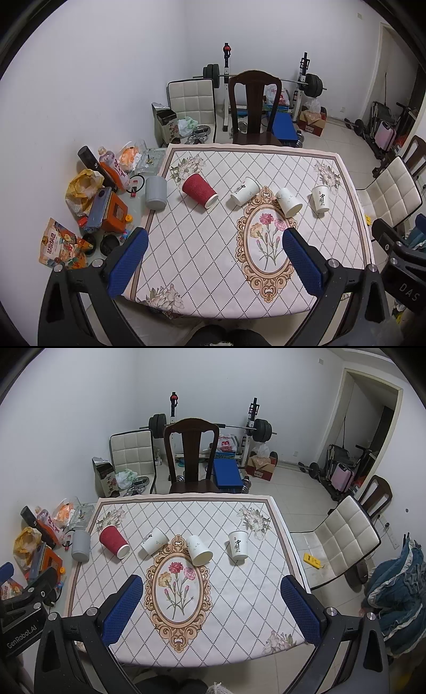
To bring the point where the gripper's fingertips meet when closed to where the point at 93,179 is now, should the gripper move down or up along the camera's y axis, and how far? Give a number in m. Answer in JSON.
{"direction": "up", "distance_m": 0.037}

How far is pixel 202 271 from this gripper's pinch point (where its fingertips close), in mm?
399

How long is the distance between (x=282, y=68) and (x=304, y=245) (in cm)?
241.8

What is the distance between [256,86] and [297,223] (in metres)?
1.038

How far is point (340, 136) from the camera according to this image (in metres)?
2.007

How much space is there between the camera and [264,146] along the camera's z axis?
2.495 ft

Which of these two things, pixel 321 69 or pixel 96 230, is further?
pixel 321 69

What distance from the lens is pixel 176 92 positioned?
127.4 centimetres

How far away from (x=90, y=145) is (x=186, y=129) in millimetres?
844

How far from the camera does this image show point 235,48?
5.133 feet

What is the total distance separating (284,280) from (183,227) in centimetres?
38.0

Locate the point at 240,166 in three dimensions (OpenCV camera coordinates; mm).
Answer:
(112, -63, 695)

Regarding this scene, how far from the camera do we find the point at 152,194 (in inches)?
21.24

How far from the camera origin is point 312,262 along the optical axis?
72 mm

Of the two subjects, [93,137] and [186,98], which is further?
[186,98]

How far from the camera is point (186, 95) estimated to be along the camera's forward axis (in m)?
1.293

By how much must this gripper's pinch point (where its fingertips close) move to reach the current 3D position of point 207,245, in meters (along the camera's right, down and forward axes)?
(-0.020, 0.173, 0.366)

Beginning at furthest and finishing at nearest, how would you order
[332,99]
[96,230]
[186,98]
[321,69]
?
[332,99] → [321,69] → [186,98] → [96,230]

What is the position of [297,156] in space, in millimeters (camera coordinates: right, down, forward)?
(400, -117, 713)

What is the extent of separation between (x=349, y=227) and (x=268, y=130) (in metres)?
1.109

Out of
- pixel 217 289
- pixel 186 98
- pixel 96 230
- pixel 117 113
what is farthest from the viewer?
pixel 186 98

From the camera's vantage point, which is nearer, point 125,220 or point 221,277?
point 221,277

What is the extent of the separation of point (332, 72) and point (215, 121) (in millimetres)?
2069

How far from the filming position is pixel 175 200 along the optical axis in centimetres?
61.0

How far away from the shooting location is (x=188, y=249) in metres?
0.491

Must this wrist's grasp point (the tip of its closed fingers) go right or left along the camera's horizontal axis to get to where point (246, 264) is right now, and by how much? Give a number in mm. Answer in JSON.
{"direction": "right", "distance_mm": 100}

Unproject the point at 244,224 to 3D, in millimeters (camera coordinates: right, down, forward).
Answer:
(104, 147, 535)
